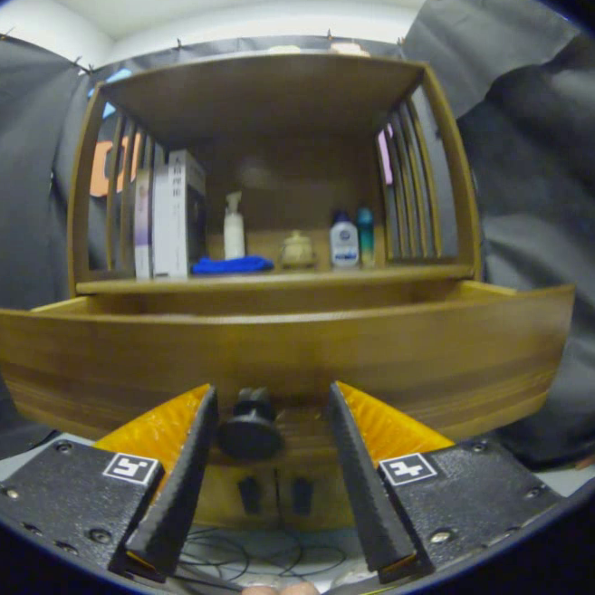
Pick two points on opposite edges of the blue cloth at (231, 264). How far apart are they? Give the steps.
Actual size ≈ 13.6 cm
Endpoints: (192, 266), (271, 263)
Apparent size = √((271 − 192)² + (266 − 263)²) = 79 px
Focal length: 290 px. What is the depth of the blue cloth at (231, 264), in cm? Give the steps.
Distance = focal length × actual size / apparent size = 290 × 13.6 / 79 = 49.9 cm
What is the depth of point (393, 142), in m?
0.507
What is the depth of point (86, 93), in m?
0.957
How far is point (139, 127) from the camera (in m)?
0.482
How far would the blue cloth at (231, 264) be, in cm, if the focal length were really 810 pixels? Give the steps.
Distance = focal length × actual size / apparent size = 810 × 13.6 / 79 = 139.4 cm
